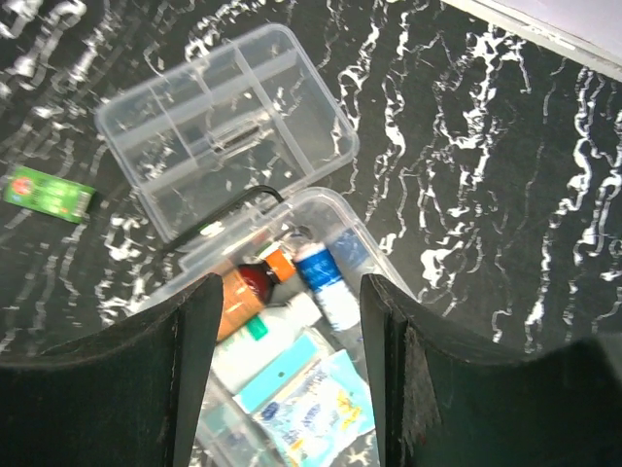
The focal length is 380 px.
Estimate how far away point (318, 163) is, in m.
0.388
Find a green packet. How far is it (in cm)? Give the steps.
Pixel: (35, 190)
Endpoints: (43, 212), (54, 176)
Apparent size = √((54 − 43)² + (212 − 176)²) = 38 px
True size ≈ 3.3 cm
Distance from the camera = focal length × true size ÷ apparent size = 380 × 3.3 ÷ 38 = 33.0 cm
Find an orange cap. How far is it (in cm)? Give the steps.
Pixel: (279, 263)
Endpoints: (272, 253), (290, 278)
Apparent size = √((290 − 272)² + (278 − 253)²) = 31 px
True size ≈ 2.7 cm
Distance from the camera = focal length × true size ÷ apparent size = 380 × 2.7 ÷ 31 = 33.1 cm
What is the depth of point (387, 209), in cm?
39.3
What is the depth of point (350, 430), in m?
0.337
